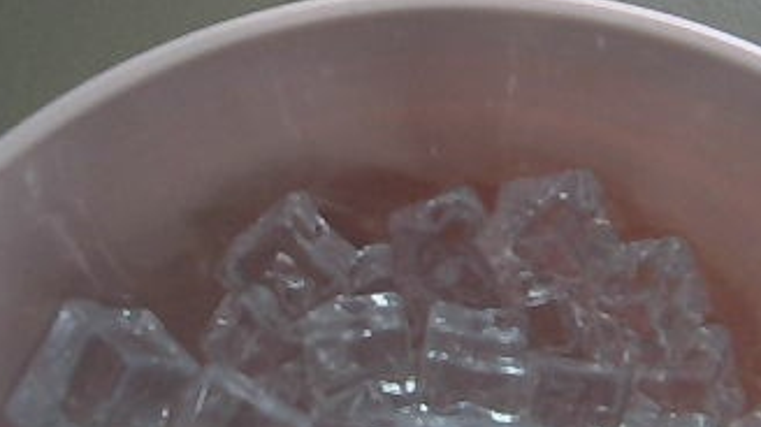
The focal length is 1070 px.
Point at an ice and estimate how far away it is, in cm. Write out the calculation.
Location: (105, 377)
Endpoints: (37, 348), (166, 422)
Apparent size = √((166 − 37)² + (422 − 348)²) = 149 px
Actual size ≈ 2.7 cm
Depth = focal length × actual size / apparent size = 1070 × 2.7 / 149 = 19.4 cm
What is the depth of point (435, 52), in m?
0.16
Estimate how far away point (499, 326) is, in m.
0.20
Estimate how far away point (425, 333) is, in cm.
20.2
